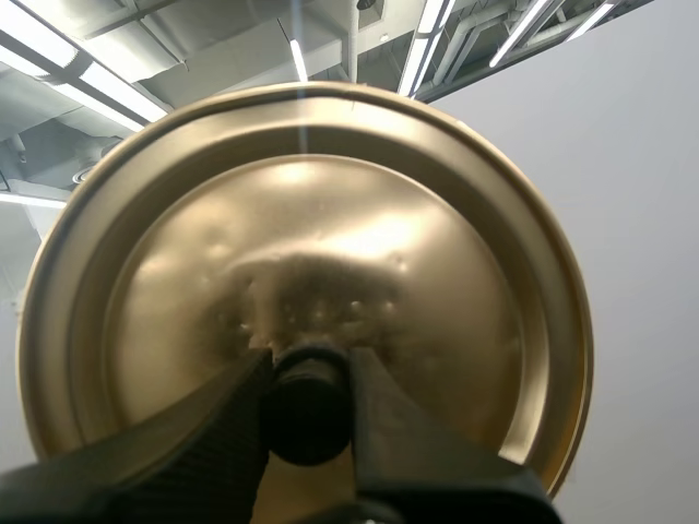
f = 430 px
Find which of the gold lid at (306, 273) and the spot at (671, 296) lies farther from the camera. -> spot at (671, 296)
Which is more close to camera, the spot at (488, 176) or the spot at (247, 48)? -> spot at (488, 176)
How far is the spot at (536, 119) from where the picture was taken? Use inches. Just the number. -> 21.4
